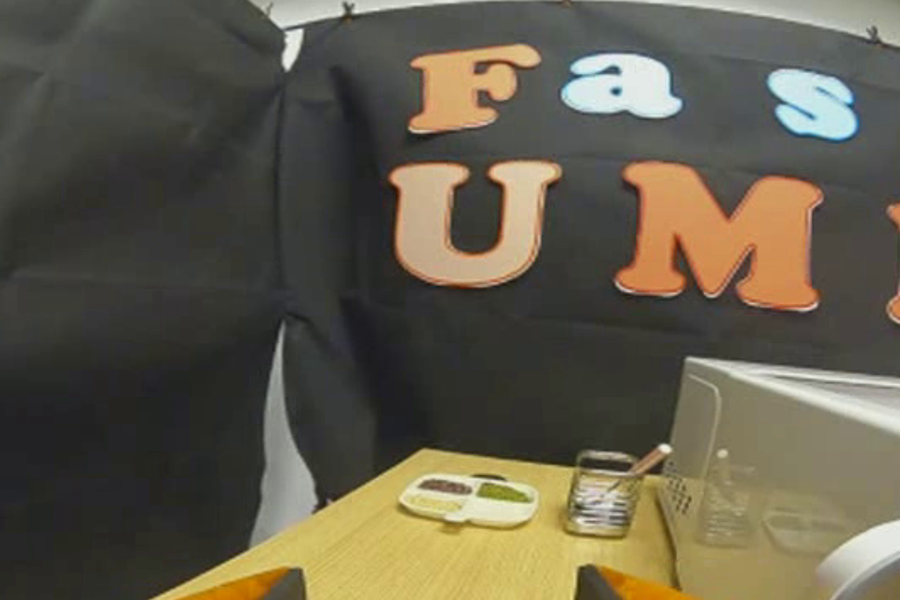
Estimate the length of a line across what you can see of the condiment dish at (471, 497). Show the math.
True size ≈ 18.0 cm
Edges: (400, 495), (538, 505)
Apparent size = √((538 - 400)² + (505 - 495)²) = 138 px
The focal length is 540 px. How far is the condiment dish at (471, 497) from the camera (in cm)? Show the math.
Depth = focal length · true size / apparent size = 540 · 18.0 / 138 = 70.4 cm
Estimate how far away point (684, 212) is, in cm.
88.8
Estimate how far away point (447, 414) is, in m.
1.07
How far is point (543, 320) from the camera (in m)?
0.98
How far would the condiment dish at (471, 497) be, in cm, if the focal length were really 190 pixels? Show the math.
Depth = focal length · true size / apparent size = 190 · 18.0 / 138 = 24.8 cm
